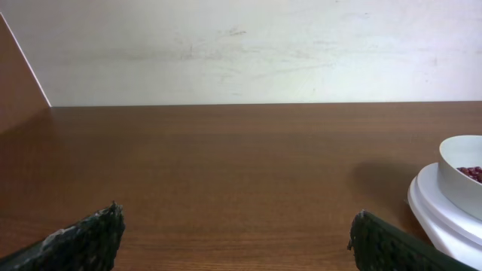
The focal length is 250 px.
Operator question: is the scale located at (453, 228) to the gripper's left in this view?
no
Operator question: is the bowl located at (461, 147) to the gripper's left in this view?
no
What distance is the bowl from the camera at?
approx. 11.7 inches
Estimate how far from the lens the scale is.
approx. 9.8 inches
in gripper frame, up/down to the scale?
4.8 inches down
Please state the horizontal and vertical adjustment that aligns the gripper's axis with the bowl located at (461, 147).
10.7 inches right and 2.8 inches down
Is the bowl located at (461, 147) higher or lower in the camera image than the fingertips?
higher
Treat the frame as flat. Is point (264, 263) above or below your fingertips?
below
